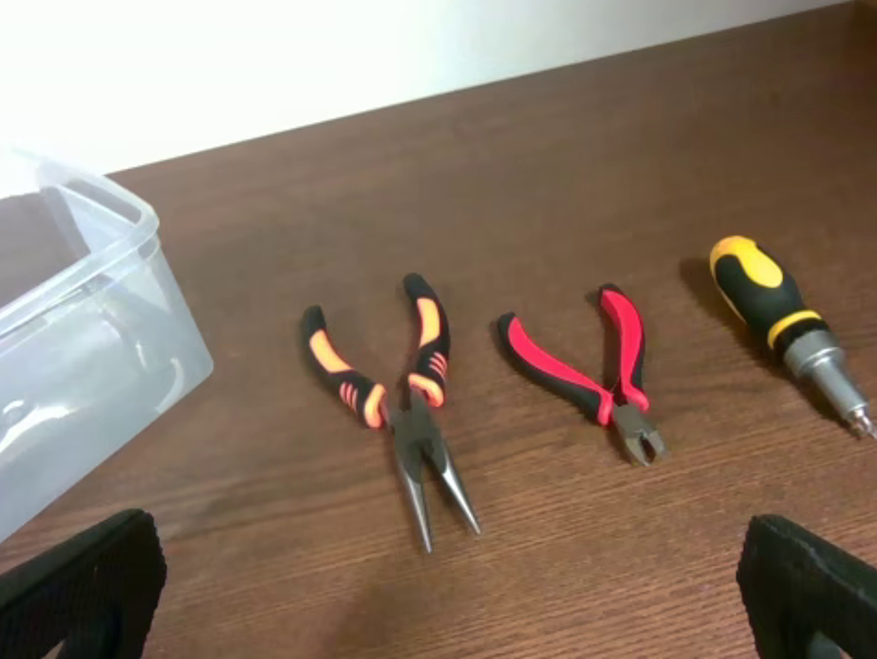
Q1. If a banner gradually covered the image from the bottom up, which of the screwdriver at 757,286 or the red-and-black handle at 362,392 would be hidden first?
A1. the red-and-black handle

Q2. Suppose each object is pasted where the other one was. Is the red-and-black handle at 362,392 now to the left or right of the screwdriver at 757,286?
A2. right

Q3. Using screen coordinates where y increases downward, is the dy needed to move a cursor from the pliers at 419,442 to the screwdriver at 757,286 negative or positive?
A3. negative

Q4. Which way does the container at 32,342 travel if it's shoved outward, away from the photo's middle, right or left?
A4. left

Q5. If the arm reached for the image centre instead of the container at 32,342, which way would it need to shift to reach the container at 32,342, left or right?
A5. left

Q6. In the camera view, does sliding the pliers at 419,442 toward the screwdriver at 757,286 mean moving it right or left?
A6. right

